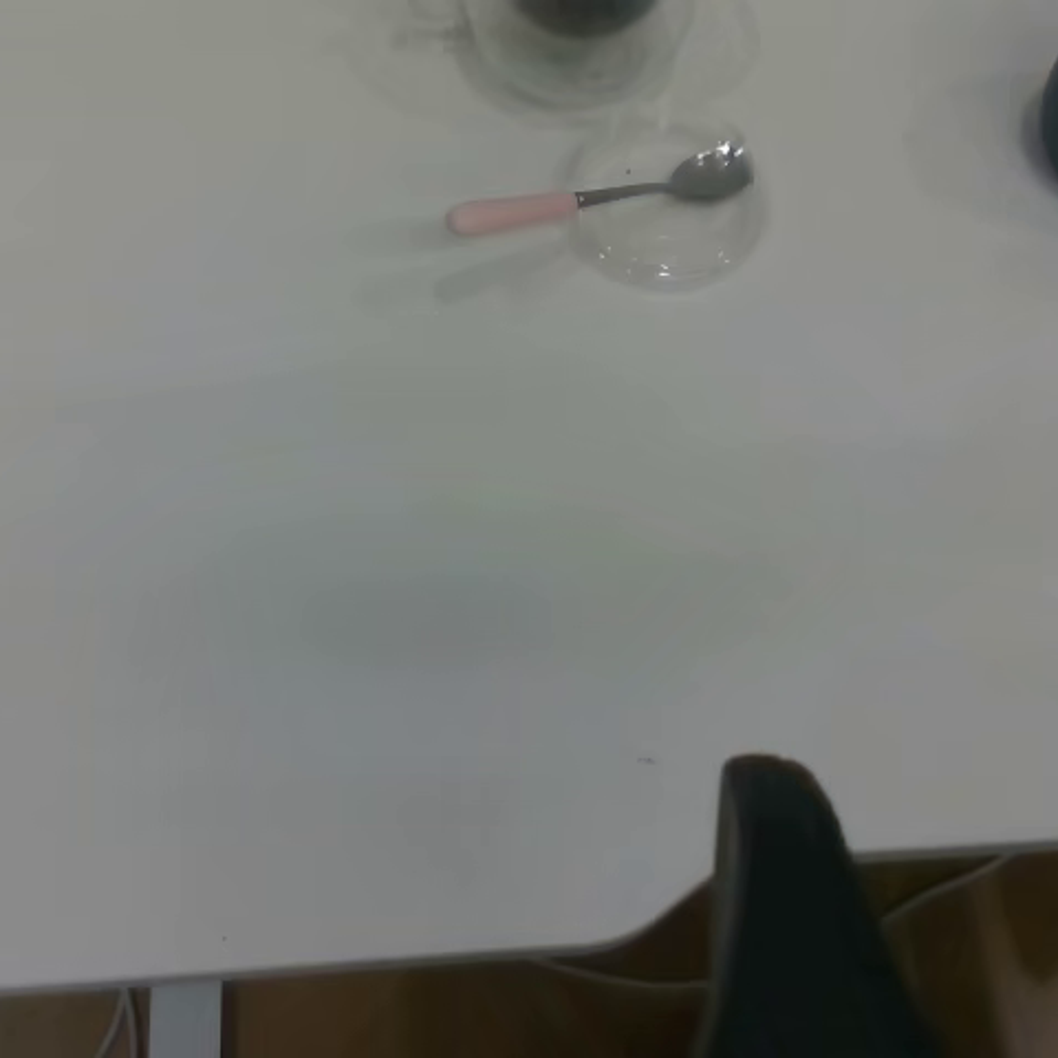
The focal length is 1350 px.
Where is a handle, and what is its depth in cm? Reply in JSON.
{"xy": [494, 214], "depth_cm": 58.2}
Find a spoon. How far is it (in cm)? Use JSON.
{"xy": [715, 175], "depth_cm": 59.1}
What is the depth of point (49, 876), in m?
0.46
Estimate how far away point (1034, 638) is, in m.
0.51
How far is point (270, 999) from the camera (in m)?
1.17
